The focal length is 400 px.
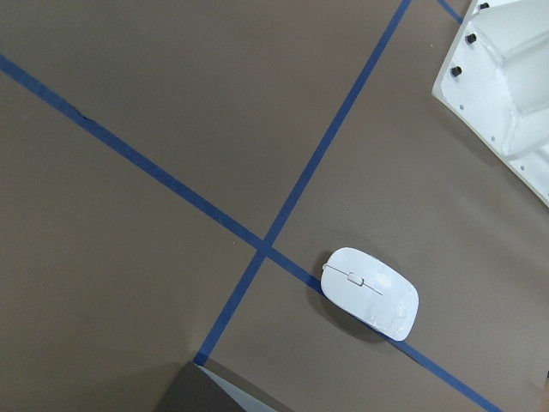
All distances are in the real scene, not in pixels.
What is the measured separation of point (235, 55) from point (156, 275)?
0.211 metres

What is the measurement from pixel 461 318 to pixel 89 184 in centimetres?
39.6

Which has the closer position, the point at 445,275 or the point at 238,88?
the point at 238,88

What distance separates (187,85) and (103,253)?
158 millimetres

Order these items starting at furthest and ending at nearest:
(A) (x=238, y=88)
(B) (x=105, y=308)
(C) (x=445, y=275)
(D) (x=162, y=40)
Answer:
(C) (x=445, y=275), (A) (x=238, y=88), (D) (x=162, y=40), (B) (x=105, y=308)

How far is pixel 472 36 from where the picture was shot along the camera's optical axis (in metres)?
0.479

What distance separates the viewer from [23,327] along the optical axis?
27.3 cm

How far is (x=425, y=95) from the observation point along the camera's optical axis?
0.460 m

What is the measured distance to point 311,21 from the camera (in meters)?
0.415

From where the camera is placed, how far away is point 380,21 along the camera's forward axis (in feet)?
1.487

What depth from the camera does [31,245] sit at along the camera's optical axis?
282 mm

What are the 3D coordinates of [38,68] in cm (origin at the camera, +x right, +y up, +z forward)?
(-17.9, 10.6, 30.0)

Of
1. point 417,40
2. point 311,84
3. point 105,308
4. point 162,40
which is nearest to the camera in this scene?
point 105,308

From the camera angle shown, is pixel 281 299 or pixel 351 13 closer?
pixel 281 299

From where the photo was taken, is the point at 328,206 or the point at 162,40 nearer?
the point at 162,40

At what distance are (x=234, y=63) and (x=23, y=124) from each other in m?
0.181

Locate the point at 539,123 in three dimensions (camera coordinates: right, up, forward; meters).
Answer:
(0.316, 0.101, 0.474)

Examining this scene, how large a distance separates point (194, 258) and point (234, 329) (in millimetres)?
68

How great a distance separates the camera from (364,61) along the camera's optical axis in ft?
1.420

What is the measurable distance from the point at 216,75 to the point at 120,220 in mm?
154

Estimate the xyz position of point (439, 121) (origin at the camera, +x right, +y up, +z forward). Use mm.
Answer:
(191, 100, 462)

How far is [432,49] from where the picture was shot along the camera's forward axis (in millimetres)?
476

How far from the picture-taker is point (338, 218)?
392mm
